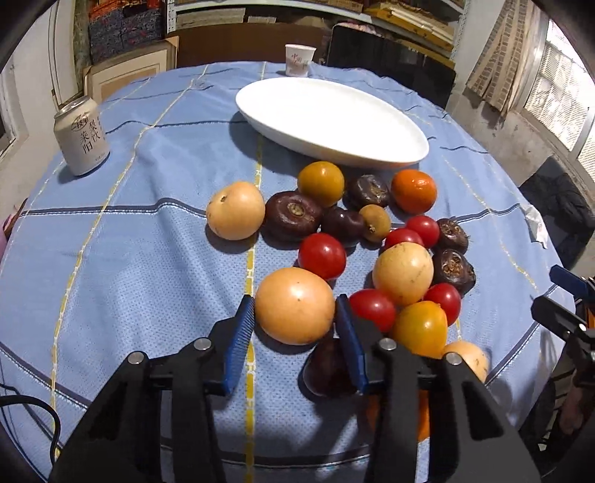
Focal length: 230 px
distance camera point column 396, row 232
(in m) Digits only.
0.16
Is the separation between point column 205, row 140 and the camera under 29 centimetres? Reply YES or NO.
YES
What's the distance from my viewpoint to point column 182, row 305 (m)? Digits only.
0.12
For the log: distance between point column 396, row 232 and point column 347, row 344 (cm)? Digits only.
10
